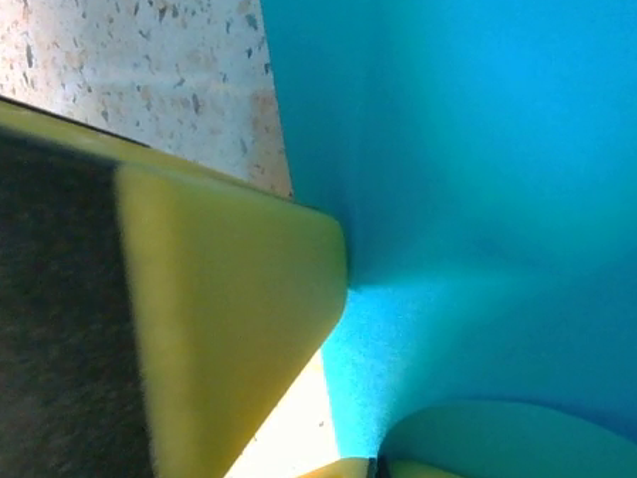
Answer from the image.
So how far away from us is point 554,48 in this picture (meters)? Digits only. 0.061
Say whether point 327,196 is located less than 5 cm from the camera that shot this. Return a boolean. False
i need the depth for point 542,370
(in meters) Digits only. 0.068
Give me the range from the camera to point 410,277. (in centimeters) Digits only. 8.0
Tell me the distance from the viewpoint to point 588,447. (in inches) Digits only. 2.5
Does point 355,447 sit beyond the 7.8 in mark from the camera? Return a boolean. False
